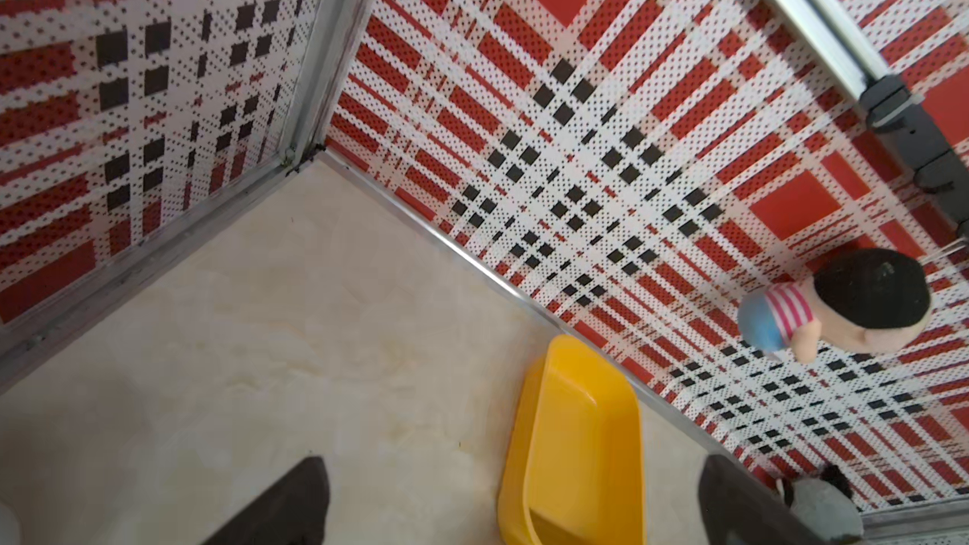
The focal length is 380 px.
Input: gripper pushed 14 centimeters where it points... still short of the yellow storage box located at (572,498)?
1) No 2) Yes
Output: 2) Yes
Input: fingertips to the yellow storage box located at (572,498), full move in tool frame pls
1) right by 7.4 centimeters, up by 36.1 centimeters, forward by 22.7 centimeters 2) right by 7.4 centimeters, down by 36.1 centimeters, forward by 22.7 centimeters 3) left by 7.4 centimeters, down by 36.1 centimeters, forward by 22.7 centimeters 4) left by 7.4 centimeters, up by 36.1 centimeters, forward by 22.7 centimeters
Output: 2) right by 7.4 centimeters, down by 36.1 centimeters, forward by 22.7 centimeters
